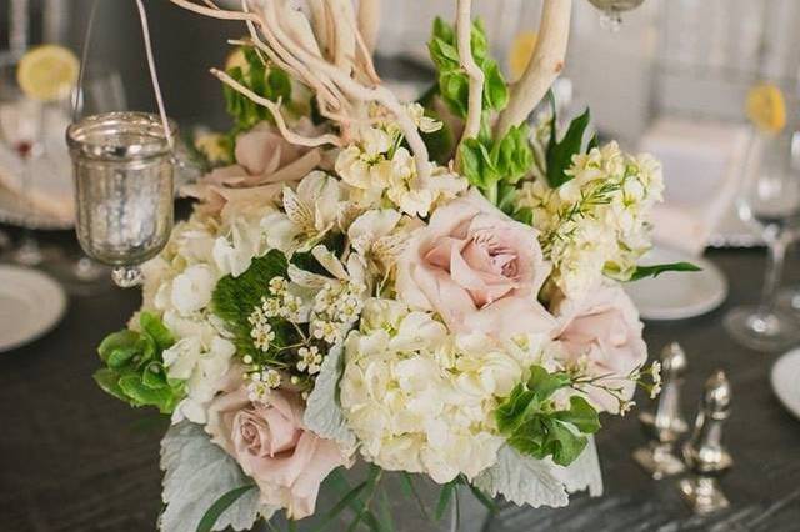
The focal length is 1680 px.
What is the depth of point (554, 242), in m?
1.167
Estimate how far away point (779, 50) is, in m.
2.509
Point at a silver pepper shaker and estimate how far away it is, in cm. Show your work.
Pixel: (708, 448)
Edge pixels: (700, 513), (718, 371)
Span in the image = sqrt((718 - 700)**2 + (513 - 371)**2) = 143 px
Real span ~ 12.0 cm
Depth = focal length * real span / span in the image = 1680 * 12.0 / 143 = 141.0 cm
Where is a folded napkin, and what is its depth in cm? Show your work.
Pixel: (696, 177)
Edge pixels: (683, 250), (706, 121)
Span in the image = sqrt((706 - 683)**2 + (250 - 121)**2) = 131 px
Real span ~ 14.8 cm
Depth = focal length * real span / span in the image = 1680 * 14.8 / 131 = 189.8 cm
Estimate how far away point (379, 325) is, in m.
1.125
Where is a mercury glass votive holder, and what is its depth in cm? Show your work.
Pixel: (123, 189)
Edge pixels: (119, 113), (128, 286)
Span in the image = sqrt((128 - 119)**2 + (286 - 113)**2) = 173 px
Real span ~ 12.4 cm
Depth = focal length * real span / span in the image = 1680 * 12.4 / 173 = 120.4 cm
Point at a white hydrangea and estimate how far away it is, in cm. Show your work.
Pixel: (428, 391)
Edge pixels: (345, 351), (503, 438)
Span in the image = sqrt((503 - 345)**2 + (438 - 351)**2) = 180 px
Real span ~ 12.0 cm
Depth = focal length * real span / span in the image = 1680 * 12.0 / 180 = 112.0 cm
